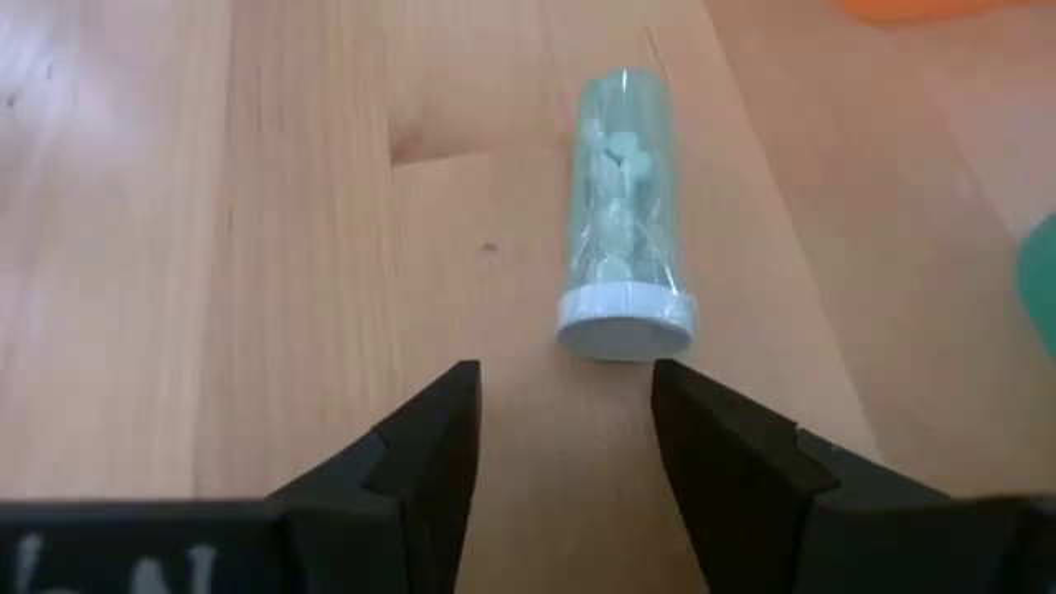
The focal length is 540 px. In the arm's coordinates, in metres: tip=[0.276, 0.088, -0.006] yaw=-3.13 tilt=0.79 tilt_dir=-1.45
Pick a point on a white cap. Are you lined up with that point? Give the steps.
White cap: at (627, 320)
Going straight down, the gripper lands at: (580, 396)
Offset right in the picture ≈ 0.009 m
Offset up in the picture ≈ 0.007 m
Picture right, in the arm's axes = (cos(yaw), sin(yaw)) = (cos(-3.13), sin(-3.13)) = (-1.000, -0.012)
Picture up, in the arm's axes = (-sin(yaw), cos(yaw)) = (0.012, -1.000)
Move = offset right × picture right + offset up × picture up = 0.009 × (-1.000, -0.012) + 0.007 × (0.012, -1.000) = (-0.009, -0.007) m
New position = tip + move = (0.276, 0.088) + (-0.009, -0.007) = (0.267, 0.081) m
Length of the move = √((-0.009)² + (-0.007)²) = 0.011 m
Lined up (within 0.02 m)? 0.011 < 0.02, so yes
